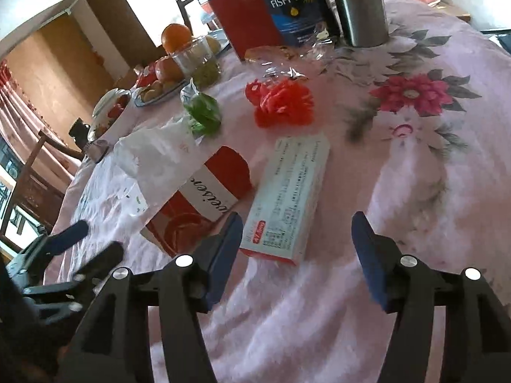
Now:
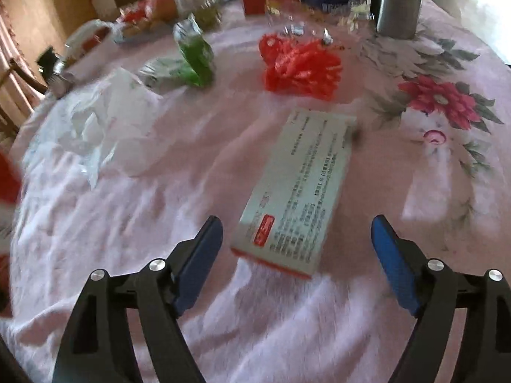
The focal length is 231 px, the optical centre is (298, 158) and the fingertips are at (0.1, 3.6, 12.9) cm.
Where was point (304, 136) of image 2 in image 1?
[284, 159]
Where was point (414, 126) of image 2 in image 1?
[384, 126]
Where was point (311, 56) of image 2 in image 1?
[282, 94]
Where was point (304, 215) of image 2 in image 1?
[285, 217]
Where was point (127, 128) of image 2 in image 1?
[161, 176]
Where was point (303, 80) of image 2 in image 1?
[283, 113]
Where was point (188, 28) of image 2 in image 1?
[190, 90]
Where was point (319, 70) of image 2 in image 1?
[293, 102]
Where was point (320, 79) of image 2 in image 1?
[296, 109]
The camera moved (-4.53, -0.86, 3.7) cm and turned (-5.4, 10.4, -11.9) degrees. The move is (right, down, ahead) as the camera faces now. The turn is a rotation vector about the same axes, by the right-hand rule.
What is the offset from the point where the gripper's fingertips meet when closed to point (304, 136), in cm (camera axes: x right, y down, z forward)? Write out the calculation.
Match in image 1: (284, 159)
Lens distortion: small
Without the rotation = (284, 159) rotated by (5.4, -10.4, 11.9) degrees = (243, 130)
Disparity in x = 243 - 304 = -61 px
Pixels from centre = 243 - 298 = -55 px
Depth = (focal length * move right - pixels from centre * move ahead) / disparity = (231 * (-4.53) - (-55) * 3.7) / (-61) = (-1046.43 - (-203.5)) / (-61) = -842.93 / (-61) = 13.8 cm
Right of the camera = (x - centre x) * depth / focal length = (304 - 298) * 13.8 / 231 = 0.4 cm
Down from the camera = (y - centre y) * depth / focal length = (136 - 158) * 13.8 / 231 = -1.3 cm
Offset = (right, down, depth) - fingertips = (0.4, -1.3, 13.8) - (0.1, 3.6, 12.9) = (0.3, -4.9, 0.9) cm
Is that point where the fingertips would close? no
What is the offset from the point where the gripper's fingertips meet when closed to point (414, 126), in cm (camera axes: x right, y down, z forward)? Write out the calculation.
Match in image 1: (384, 126)
Lens distortion: too large to triangulate
Depth ≈ 16.4 cm
Right of the camera ≈ 9.2 cm
Down from the camera ≈ -2.5 cm
Offset = (right, down, depth) - fingertips = (9.2, -2.5, 16.4) - (0.1, 3.6, 12.9) = (9.1, -6.1, 3.5) cm
Is that point where the fingertips would close? no
